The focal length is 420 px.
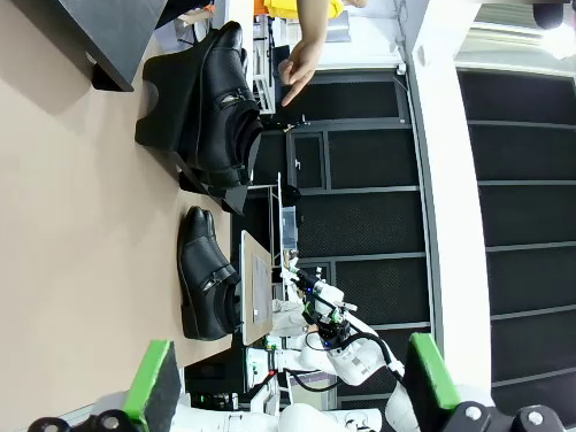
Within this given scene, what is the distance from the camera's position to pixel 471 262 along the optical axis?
159.55 inches

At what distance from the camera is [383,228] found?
470.1cm

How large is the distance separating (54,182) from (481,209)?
453.7 centimetres

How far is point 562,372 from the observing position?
3.703m

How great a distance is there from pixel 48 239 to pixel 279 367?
6.400 ft

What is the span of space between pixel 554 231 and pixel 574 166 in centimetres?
89.2

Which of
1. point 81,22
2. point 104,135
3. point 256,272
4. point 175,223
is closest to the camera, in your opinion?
point 81,22

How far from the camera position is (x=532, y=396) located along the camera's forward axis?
12.204 ft

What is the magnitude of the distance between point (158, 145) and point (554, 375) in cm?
480.0

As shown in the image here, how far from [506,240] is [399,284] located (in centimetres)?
130.7

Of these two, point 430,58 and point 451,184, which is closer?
point 451,184

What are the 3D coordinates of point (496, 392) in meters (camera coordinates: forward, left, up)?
(3.815, -2.238, -1.884)

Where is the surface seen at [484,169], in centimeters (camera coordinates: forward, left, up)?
(435.2, -222.3, 54.1)

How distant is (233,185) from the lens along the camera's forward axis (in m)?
0.739

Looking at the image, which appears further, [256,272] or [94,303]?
[256,272]

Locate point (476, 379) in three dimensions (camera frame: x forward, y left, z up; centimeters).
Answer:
(378.5, -195.4, -168.7)

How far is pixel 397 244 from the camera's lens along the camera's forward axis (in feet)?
15.180

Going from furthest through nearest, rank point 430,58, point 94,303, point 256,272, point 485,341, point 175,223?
point 430,58 → point 485,341 → point 256,272 → point 175,223 → point 94,303

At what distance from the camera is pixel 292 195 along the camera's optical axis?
16.090 feet

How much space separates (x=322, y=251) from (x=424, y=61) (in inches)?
103.27

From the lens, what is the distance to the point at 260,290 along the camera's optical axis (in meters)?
2.421

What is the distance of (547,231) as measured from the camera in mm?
4074

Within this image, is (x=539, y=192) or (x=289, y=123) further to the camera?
(x=289, y=123)
